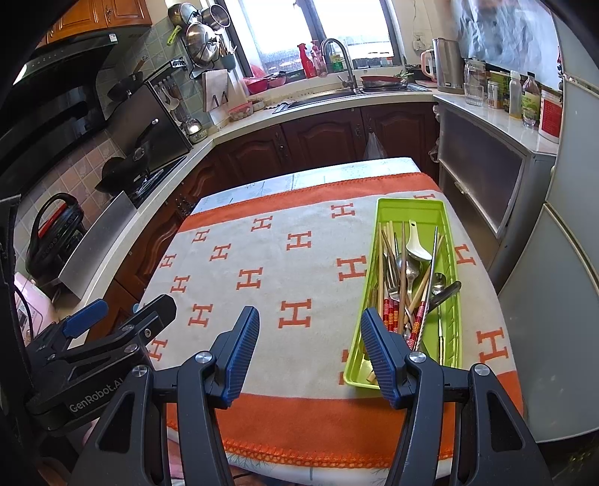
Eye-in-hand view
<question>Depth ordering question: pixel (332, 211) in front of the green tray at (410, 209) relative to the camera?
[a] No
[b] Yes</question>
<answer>[a]</answer>
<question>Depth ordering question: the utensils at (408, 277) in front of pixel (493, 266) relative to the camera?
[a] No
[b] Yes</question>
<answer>[b]</answer>
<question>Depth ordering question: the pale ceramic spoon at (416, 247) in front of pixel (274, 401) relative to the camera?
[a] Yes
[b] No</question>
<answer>[b]</answer>
